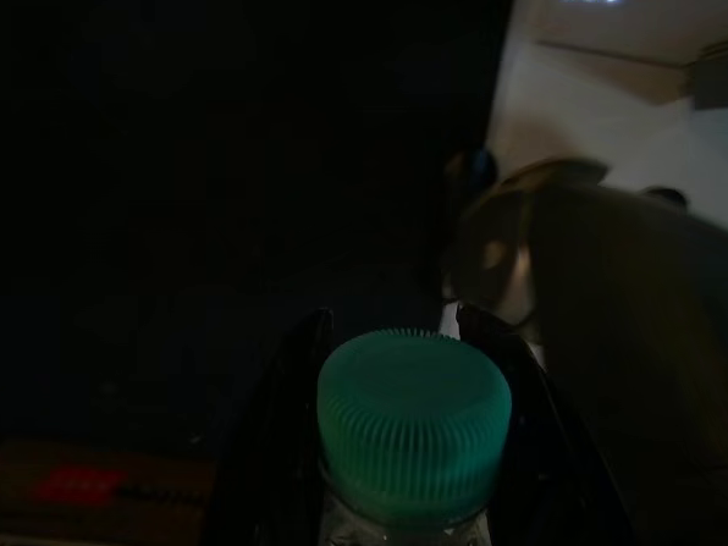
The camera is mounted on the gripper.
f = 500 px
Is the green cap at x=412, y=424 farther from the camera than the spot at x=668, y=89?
no
